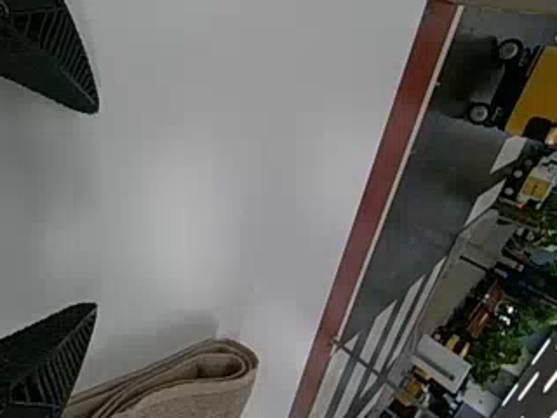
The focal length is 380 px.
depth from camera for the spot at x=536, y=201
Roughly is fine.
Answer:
Relative to the camera, the spot at x=536, y=201 sits at a depth of 7.3 m.
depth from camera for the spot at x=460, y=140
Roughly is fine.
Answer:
Relative to the camera, the spot at x=460, y=140 sits at a depth of 3.8 m.
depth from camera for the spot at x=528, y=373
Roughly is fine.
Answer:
Relative to the camera, the spot at x=528, y=373 sits at a depth of 9.4 m.
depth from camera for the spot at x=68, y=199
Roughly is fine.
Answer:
Relative to the camera, the spot at x=68, y=199 sits at a depth of 0.2 m.
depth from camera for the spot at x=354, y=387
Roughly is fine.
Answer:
Relative to the camera, the spot at x=354, y=387 sits at a depth of 5.1 m.
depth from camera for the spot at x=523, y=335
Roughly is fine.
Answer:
Relative to the camera, the spot at x=523, y=335 sits at a depth of 9.6 m.
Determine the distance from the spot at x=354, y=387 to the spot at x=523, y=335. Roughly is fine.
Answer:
Between the spot at x=354, y=387 and the spot at x=523, y=335, the distance is 6.8 m.
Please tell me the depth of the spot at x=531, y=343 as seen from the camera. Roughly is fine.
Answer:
From the lens, the spot at x=531, y=343 is about 9.6 m away.
